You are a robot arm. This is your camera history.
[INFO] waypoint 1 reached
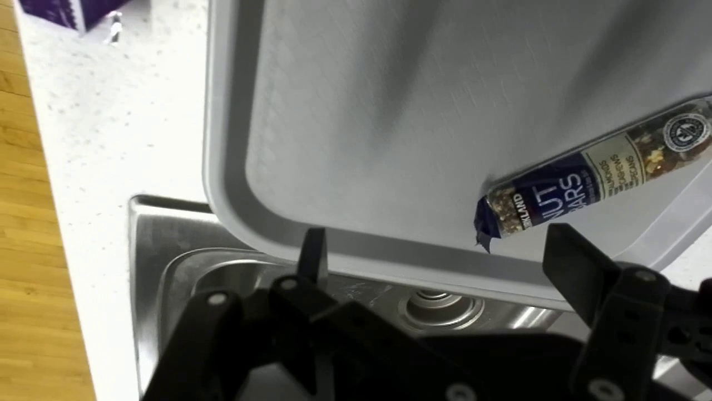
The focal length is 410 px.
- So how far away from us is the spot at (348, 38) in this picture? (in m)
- 0.190 m
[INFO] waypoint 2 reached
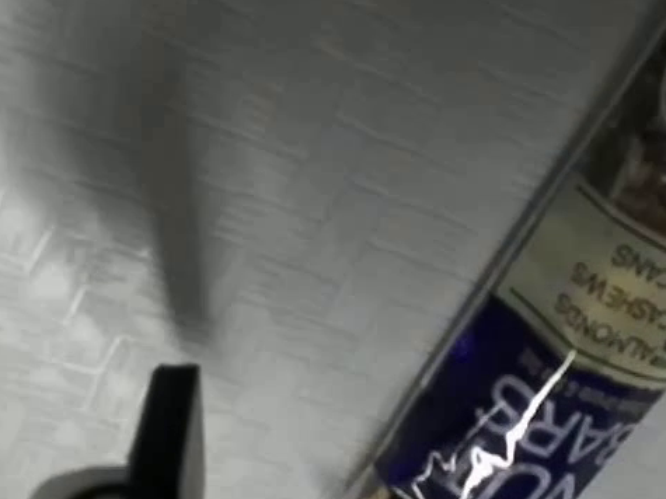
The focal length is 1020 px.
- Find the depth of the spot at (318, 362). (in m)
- 0.177 m
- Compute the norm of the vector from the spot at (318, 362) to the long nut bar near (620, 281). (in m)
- 0.052 m
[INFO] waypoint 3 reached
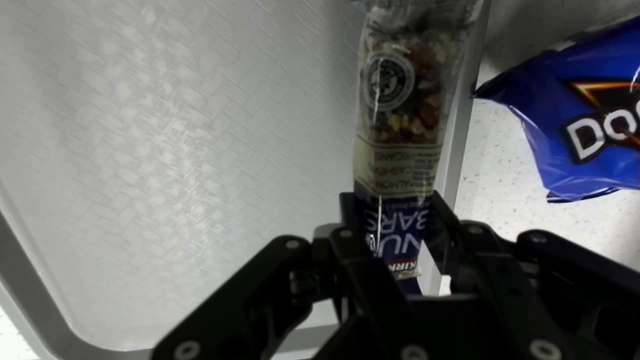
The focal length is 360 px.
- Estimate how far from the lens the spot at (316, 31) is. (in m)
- 0.193 m
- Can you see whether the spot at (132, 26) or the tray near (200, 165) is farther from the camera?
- the tray near (200, 165)
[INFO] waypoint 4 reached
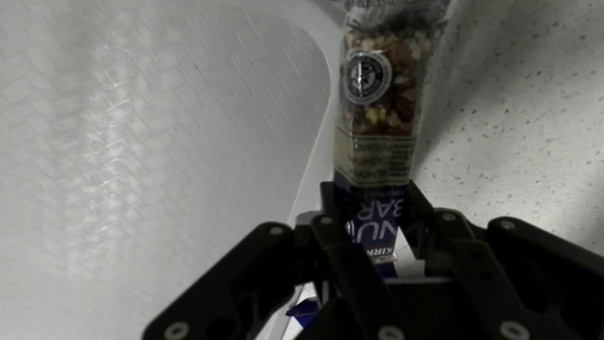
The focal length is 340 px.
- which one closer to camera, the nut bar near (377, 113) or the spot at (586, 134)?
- the nut bar near (377, 113)
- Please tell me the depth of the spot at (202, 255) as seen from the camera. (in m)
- 0.226 m
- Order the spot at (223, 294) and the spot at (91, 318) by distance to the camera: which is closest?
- the spot at (223, 294)
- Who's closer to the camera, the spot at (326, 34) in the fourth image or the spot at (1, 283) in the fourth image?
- the spot at (326, 34) in the fourth image
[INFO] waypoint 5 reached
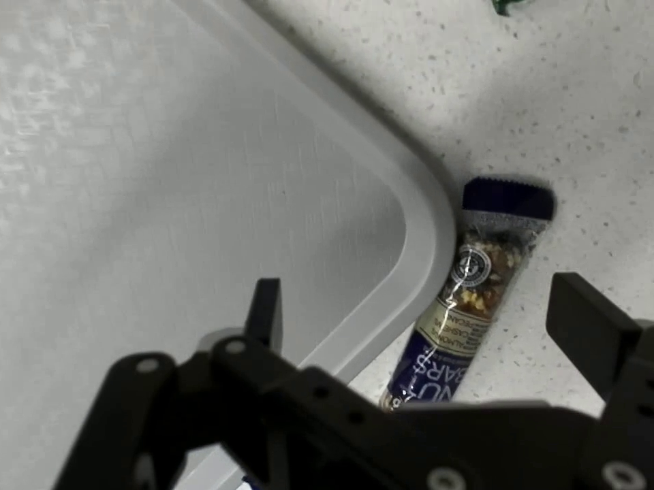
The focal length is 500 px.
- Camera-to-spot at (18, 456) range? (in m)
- 0.294 m
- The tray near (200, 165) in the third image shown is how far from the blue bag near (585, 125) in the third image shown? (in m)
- 0.216 m
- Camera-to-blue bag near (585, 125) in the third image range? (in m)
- 0.192 m
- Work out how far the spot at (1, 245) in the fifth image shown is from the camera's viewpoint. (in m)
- 0.241 m
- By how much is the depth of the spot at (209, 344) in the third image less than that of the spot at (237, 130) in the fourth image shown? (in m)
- 0.106 m
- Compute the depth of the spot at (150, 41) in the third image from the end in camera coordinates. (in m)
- 0.186 m
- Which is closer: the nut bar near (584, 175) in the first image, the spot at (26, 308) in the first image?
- the nut bar near (584, 175) in the first image
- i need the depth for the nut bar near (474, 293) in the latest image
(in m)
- 0.244 m
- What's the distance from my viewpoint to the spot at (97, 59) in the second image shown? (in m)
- 0.143 m
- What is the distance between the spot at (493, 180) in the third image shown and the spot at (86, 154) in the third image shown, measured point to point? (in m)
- 0.263 m
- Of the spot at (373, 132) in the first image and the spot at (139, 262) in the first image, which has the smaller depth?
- the spot at (373, 132) in the first image
